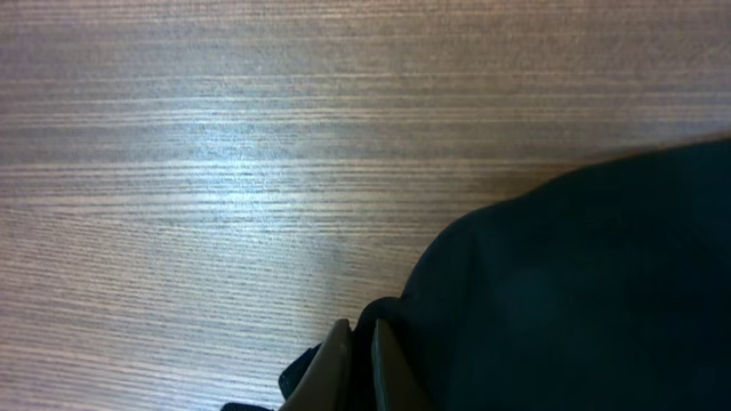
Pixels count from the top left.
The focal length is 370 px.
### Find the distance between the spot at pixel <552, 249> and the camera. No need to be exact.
15 centimetres.

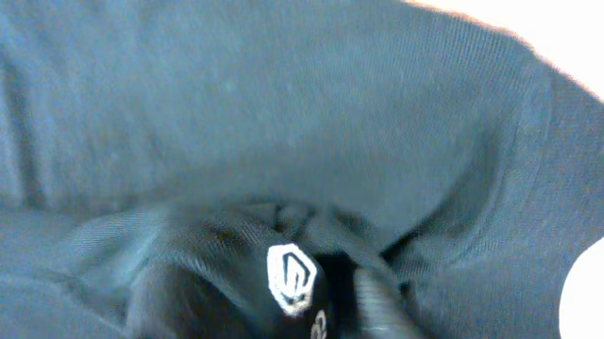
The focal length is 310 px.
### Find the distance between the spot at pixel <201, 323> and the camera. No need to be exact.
7 centimetres.

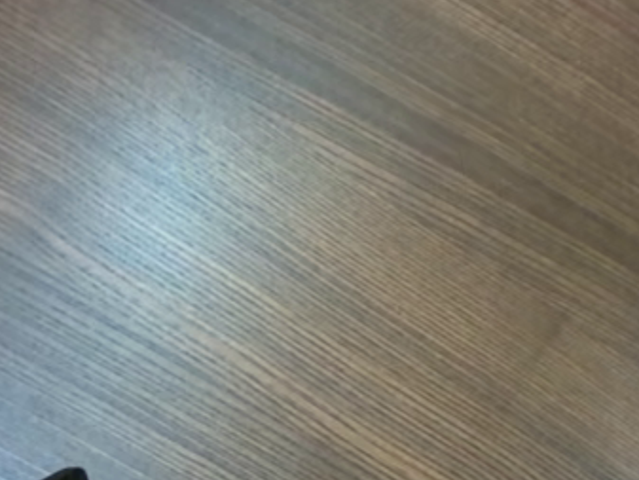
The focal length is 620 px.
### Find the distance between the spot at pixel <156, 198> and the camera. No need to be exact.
27 centimetres.

